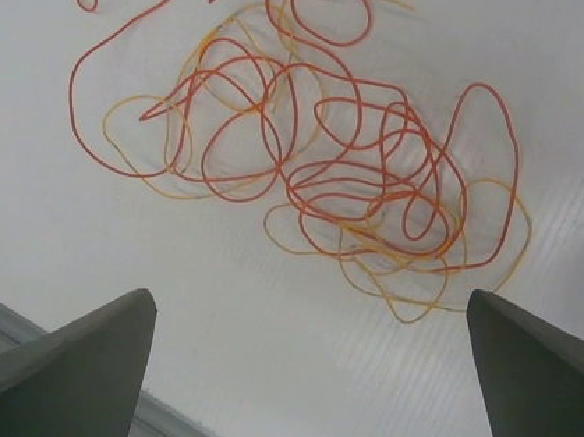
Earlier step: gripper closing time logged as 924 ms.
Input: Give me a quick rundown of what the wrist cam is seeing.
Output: Tangled red and yellow-orange cords or wires are lying in loose loops on a pale, flat surface. Two dark gripper fingers come in from the lower left and lower right, with nothing held between them. A grey strip runs along the lower left corner.
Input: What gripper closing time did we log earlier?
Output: The logged gripper closing time was 924 ms.
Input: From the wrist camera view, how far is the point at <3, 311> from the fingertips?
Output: About 361 millimetres
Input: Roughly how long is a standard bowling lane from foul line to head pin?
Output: It's 60 feet, or about 18.3 m.
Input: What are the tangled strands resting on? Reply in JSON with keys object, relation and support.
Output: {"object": "tangled strands", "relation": "on", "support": "pale flat surface"}
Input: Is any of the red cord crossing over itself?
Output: Yes, the red cord loops and crosses itself in many places.
